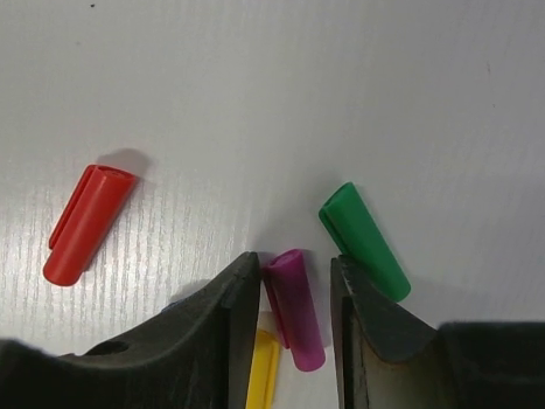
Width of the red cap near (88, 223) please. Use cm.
1.4 cm

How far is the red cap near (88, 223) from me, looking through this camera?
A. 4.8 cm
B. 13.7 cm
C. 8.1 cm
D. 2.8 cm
B. 13.7 cm

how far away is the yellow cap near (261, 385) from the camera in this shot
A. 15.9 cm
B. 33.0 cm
A. 15.9 cm

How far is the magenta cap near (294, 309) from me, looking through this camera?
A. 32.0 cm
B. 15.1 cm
B. 15.1 cm

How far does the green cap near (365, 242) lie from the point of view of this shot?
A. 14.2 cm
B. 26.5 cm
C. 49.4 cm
A. 14.2 cm

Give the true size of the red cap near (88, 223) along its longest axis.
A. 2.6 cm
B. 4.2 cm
B. 4.2 cm

